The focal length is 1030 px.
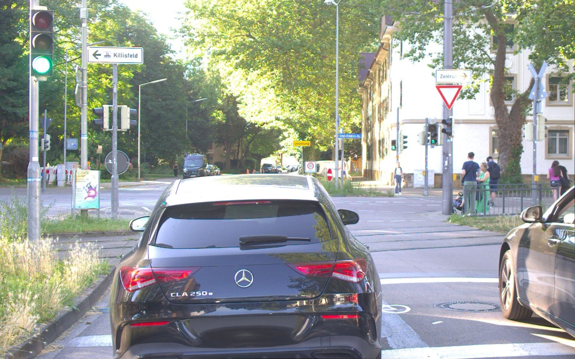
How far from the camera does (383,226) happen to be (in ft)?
83.0

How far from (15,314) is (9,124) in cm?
5267

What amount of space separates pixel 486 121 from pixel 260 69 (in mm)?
14013

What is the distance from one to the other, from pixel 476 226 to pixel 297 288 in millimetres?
19813

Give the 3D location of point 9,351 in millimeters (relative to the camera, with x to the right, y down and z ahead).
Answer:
(-2056, 1297, 7638)

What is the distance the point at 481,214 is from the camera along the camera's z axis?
96.8 ft

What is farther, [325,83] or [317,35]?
[325,83]

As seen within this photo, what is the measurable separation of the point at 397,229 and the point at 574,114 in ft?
118

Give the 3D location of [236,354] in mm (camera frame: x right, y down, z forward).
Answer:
(-280, 1022, 5888)

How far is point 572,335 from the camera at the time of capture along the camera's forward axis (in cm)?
818

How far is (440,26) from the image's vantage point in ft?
157

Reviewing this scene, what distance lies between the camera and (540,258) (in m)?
8.52

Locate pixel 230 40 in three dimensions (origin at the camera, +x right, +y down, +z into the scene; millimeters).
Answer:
(-3770, -9111, 69669)

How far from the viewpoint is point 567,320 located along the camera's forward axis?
25.7 ft

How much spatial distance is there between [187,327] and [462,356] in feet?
9.58

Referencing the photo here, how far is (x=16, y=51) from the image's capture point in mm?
59616

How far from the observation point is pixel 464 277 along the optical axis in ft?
44.6

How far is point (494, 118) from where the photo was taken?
57724 millimetres

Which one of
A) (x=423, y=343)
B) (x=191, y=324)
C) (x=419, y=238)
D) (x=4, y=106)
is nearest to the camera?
(x=191, y=324)

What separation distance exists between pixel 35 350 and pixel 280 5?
53509 millimetres

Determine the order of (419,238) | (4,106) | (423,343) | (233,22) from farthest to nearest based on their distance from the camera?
(233,22), (4,106), (419,238), (423,343)

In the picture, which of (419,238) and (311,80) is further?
(311,80)

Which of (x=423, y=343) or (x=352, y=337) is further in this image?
(x=423, y=343)
